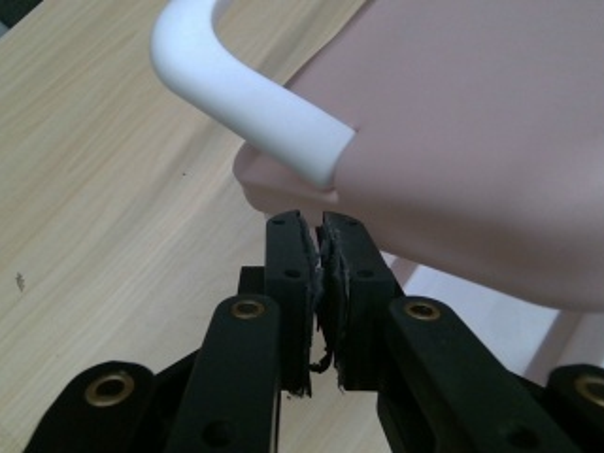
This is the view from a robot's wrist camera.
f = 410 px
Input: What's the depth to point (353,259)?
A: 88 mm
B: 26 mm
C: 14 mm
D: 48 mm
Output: A
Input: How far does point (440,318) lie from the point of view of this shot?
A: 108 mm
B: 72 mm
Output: B
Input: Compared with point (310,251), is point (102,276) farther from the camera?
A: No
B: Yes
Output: B
